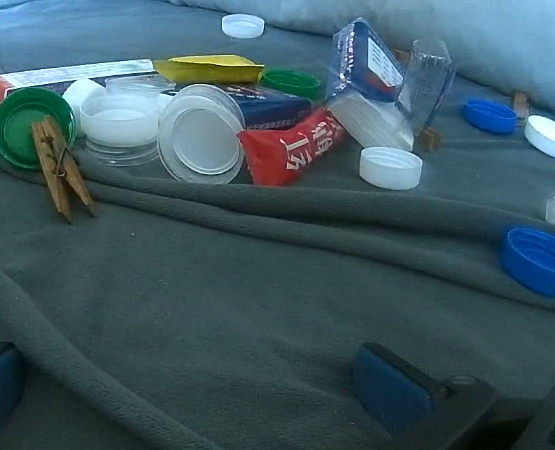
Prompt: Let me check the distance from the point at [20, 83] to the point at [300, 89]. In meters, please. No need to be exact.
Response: 0.18 m

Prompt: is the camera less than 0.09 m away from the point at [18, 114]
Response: No

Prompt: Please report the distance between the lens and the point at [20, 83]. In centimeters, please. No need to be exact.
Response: 24 cm

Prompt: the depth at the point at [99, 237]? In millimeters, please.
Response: 187 mm

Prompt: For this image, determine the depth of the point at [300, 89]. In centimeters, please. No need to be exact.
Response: 33 cm

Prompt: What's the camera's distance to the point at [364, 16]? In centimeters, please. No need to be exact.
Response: 43 cm

